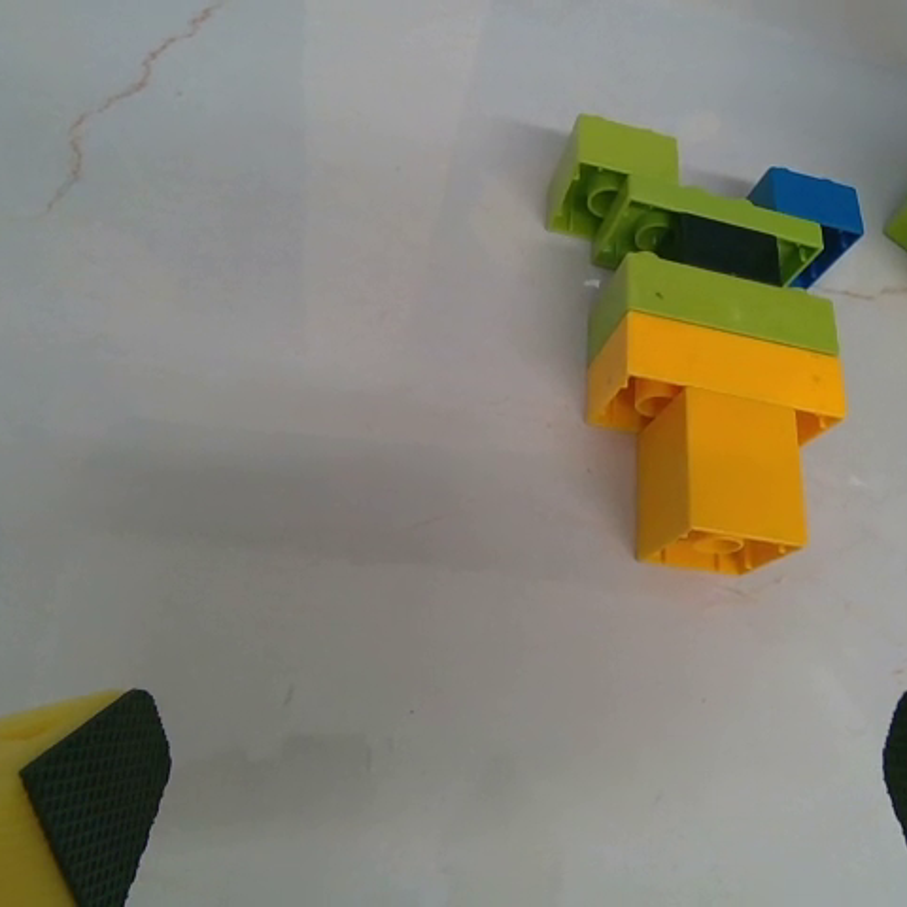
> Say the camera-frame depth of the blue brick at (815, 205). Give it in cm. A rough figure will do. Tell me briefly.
The depth is 23 centimeters.
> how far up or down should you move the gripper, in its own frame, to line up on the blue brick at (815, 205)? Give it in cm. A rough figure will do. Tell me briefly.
Move 4 centimeters up.
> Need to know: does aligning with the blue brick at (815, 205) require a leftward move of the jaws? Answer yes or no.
No.
